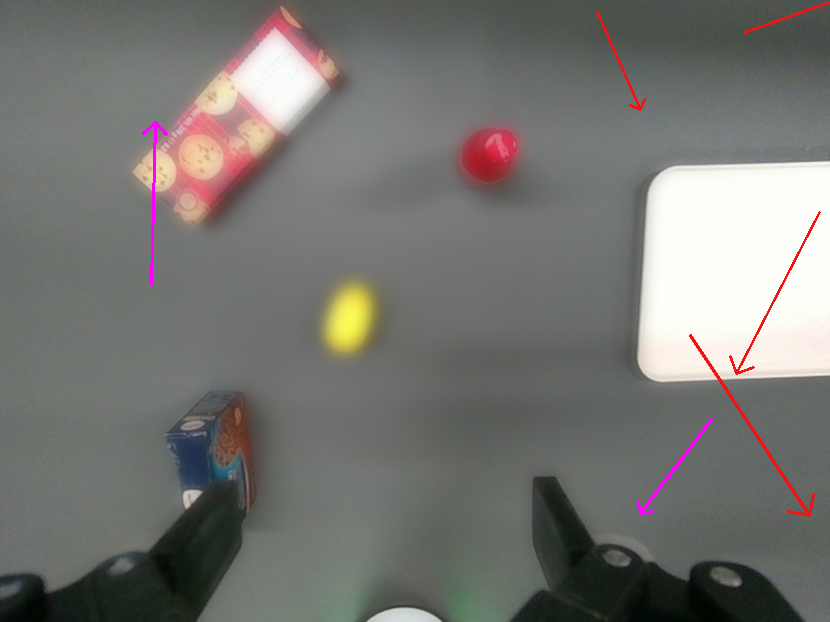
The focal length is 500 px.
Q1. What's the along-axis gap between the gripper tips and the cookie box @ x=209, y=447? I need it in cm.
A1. 34.9 cm along the approach axis.

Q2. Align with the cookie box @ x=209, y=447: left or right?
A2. The answer is left.

